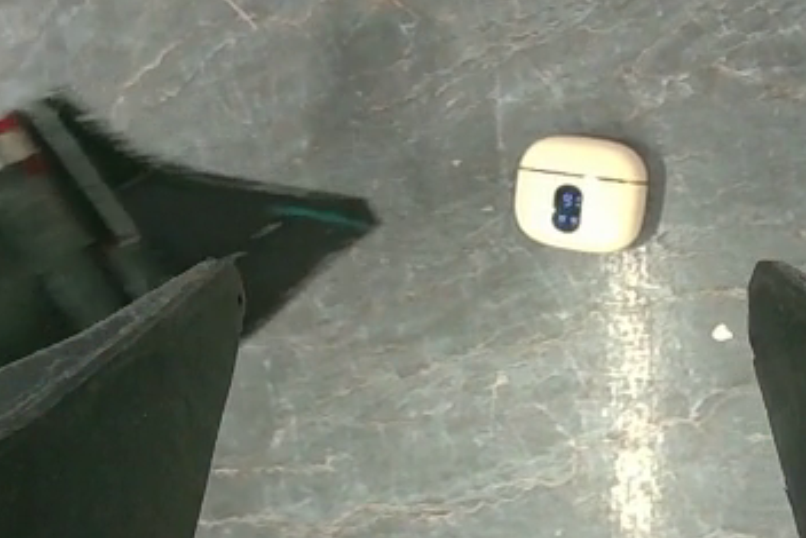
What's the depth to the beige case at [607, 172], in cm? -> 34.6 centimetres
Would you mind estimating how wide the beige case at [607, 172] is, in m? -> 0.052 metres
